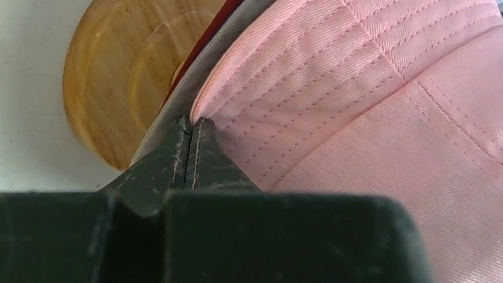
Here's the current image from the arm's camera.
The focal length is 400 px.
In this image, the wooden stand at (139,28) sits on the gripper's left.
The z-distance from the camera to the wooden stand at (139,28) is 23 centimetres.
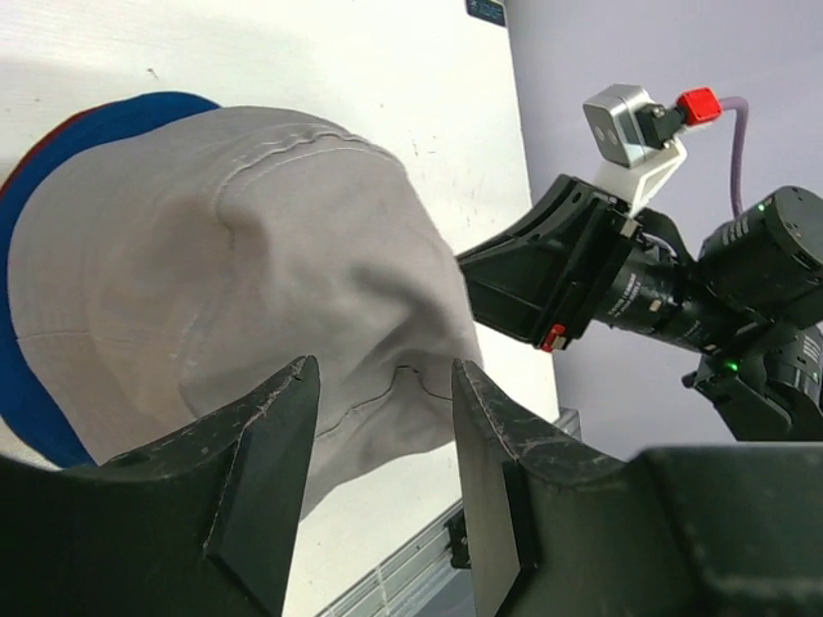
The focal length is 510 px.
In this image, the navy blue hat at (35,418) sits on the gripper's left.
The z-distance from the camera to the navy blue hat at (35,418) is 24 centimetres.
